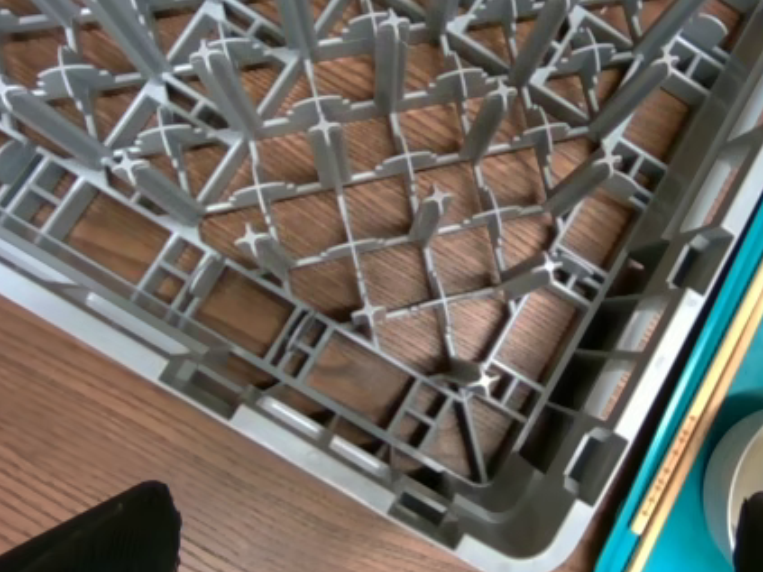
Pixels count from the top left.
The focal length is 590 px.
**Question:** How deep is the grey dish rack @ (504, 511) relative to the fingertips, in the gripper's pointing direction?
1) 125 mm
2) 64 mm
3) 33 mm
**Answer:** 1

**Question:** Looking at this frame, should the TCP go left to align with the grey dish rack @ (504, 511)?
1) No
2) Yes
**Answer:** 1

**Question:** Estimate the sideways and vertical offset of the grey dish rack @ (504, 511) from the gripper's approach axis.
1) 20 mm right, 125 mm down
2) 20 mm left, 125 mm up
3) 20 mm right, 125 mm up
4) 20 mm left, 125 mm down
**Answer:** 1

